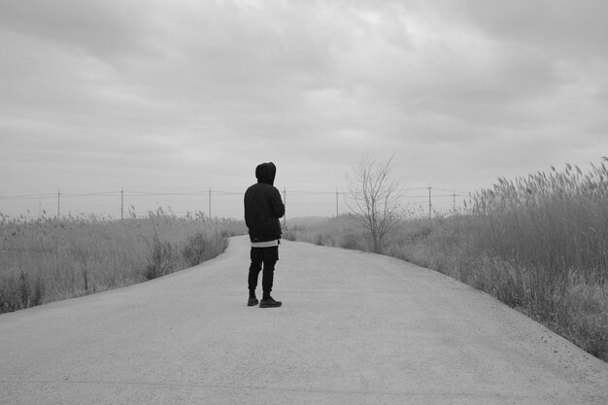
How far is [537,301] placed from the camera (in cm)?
684

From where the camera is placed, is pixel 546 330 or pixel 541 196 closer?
pixel 546 330

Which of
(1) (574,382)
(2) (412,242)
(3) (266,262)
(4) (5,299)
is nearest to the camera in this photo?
(1) (574,382)

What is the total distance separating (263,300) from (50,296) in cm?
499

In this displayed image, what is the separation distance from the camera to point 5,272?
10562 millimetres

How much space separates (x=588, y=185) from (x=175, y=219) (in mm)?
22308

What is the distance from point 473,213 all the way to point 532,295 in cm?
621

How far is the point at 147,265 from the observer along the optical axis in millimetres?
12484

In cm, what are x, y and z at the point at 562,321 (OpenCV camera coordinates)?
(309, 142, 613)

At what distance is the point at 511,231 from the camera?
10789 mm

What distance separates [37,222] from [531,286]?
27673mm

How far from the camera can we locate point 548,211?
1015cm

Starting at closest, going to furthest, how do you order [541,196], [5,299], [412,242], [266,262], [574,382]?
1. [574,382]
2. [266,262]
3. [5,299]
4. [541,196]
5. [412,242]

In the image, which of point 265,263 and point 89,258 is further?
point 89,258

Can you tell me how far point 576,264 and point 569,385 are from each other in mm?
5627

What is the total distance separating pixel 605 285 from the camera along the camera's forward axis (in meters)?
7.83

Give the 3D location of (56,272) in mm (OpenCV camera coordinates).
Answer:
(-5964, 1687, 12406)

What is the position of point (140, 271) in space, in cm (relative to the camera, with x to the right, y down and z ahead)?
(-392, 165, 1230)

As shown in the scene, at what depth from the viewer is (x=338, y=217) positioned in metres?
46.1

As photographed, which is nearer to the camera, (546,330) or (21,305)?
(546,330)

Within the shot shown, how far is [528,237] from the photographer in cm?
1013

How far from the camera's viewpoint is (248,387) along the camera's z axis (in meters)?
4.07

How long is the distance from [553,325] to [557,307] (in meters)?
0.50
